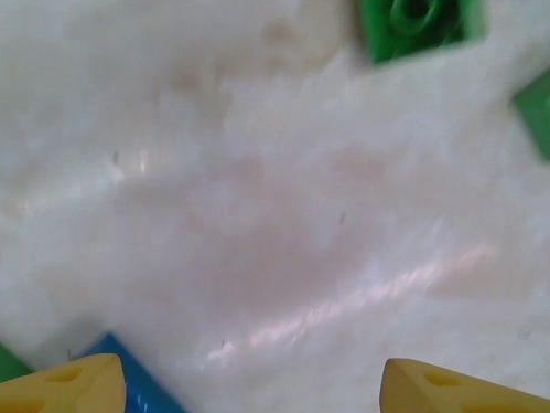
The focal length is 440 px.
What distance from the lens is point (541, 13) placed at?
0.17 metres

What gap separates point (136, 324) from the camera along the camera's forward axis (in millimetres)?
166

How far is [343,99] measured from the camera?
0.535 ft

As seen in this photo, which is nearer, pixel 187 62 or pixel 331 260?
pixel 187 62

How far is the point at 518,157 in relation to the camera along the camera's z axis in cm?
18.0

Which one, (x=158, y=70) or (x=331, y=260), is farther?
(x=331, y=260)

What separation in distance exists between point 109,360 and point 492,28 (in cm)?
17.1

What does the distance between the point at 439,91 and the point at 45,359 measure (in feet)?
0.60

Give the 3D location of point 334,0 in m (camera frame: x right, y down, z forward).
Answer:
(0.021, -0.072, 0.156)

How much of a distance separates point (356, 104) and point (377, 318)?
0.09m

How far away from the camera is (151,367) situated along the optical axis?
0.17m

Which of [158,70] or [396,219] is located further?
[396,219]

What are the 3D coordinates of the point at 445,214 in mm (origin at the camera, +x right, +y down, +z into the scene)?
(69, 3, 179)

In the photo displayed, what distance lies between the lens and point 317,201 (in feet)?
0.55

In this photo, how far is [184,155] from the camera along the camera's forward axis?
15.7 centimetres

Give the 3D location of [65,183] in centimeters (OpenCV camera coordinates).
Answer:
(-7.5, -0.8, 15.1)

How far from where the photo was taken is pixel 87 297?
160 millimetres

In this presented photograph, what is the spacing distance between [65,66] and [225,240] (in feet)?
0.27

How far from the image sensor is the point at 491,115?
17.4 centimetres

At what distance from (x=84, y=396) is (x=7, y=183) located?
0.11 m

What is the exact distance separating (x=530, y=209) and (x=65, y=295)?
19.0 centimetres
